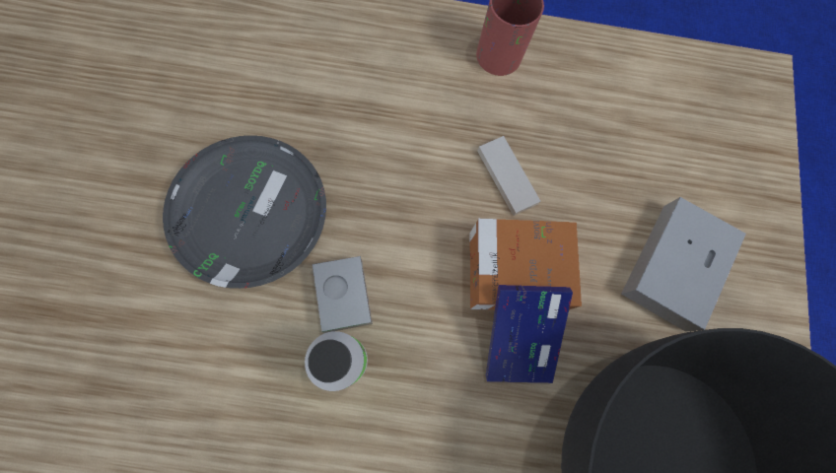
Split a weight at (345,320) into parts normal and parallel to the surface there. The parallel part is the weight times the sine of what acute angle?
1°
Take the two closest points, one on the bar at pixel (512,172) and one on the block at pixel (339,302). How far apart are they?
15.3 cm
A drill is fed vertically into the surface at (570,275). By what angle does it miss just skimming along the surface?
90°
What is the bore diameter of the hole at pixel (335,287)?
2.2 cm
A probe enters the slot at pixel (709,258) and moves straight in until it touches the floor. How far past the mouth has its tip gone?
0.5 cm
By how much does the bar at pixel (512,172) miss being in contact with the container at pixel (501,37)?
7.6 cm
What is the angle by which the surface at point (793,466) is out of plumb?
21°
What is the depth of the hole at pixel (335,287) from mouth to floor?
0.6 cm
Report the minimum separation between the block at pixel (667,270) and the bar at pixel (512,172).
11.1 cm
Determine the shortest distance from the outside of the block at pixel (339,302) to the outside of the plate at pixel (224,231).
1.0 cm
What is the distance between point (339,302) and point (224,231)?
13.3 cm
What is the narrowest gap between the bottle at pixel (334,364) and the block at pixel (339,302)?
0.5 cm
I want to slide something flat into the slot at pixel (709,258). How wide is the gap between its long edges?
0.6 cm
